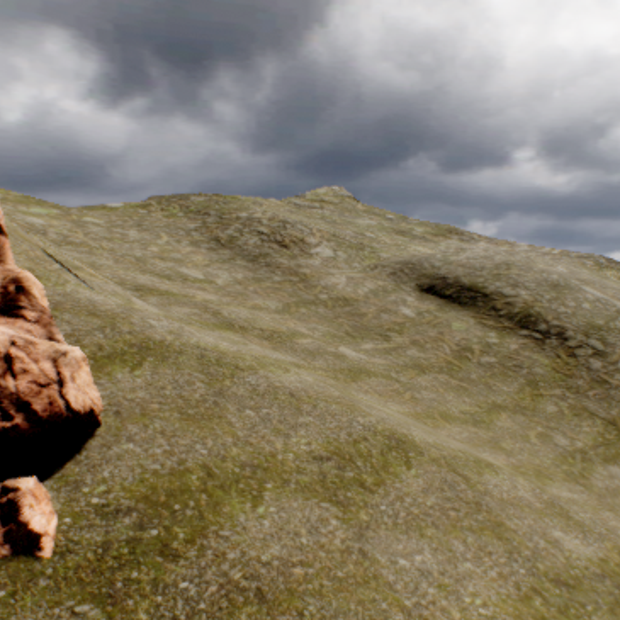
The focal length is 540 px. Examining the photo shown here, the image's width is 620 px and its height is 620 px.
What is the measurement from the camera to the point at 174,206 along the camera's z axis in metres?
36.9

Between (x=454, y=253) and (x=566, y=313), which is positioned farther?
(x=454, y=253)

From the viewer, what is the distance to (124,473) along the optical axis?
621 cm

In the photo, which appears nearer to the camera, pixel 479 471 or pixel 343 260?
pixel 479 471

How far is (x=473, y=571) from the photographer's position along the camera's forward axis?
21.8 feet

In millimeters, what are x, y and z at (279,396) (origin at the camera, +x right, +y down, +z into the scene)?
(-495, 1467, 8997)

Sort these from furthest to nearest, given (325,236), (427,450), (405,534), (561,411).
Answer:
(325,236) > (561,411) > (427,450) > (405,534)

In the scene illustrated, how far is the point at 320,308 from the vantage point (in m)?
23.5

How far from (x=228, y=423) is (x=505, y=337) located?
17.9 metres

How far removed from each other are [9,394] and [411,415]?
10.9 m

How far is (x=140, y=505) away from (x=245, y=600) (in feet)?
5.20

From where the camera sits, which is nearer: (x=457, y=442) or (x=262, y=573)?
(x=262, y=573)

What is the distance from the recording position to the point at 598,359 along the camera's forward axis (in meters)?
21.1

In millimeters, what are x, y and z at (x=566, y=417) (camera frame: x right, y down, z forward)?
(8731, 3674, 18007)

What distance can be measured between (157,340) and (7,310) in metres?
2.37

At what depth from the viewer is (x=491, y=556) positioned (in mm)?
7105

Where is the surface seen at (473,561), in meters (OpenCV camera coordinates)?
(2.13, 3.29, 6.84)

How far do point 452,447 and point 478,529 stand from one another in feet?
11.2

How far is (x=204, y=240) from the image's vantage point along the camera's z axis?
30239 mm

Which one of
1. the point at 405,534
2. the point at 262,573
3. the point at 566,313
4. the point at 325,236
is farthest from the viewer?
the point at 325,236

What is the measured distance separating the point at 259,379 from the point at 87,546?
436 centimetres

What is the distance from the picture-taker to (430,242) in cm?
4679

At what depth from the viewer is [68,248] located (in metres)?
21.3
